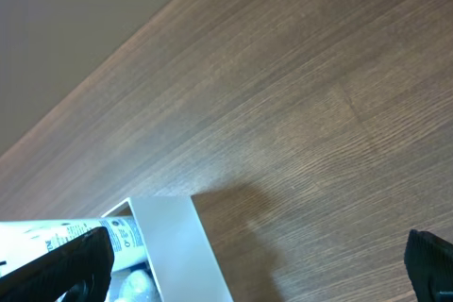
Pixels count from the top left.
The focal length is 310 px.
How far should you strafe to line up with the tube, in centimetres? Left: 19.6 centimeters.
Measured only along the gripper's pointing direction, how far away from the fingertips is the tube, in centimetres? About 10.5 centimeters.
